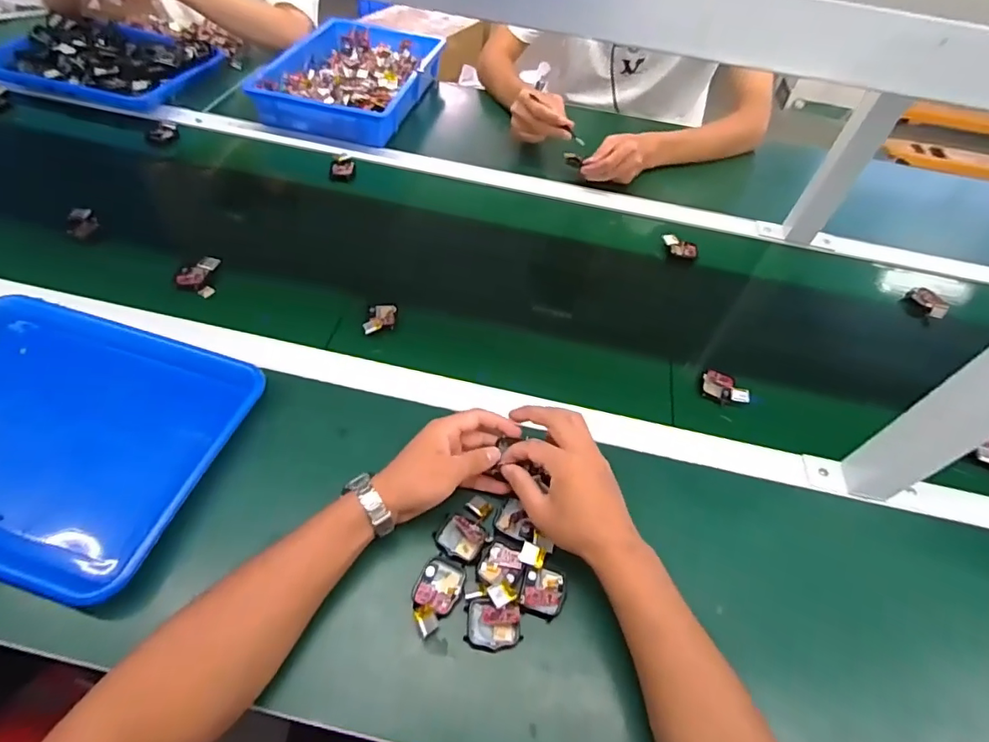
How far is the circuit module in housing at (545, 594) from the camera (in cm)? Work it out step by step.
Opposite edges: (547, 568), (547, 619)
True size ≈ 4.5 cm
Apparent size = 619 - 568 = 51 px
Focal length ≈ 520 px
Distance from the camera = focal length · true size / apparent size = 520 · 4.5 / 51 = 45.9 cm
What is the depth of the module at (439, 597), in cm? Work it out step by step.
Opposite edges: (458, 564), (420, 637)
True size ≈ 7.0 cm
Apparent size = √((458 - 420)² + (637 - 564)²) = 82 px
Distance from the camera = focal length · true size / apparent size = 520 · 7.0 / 82 = 44.4 cm
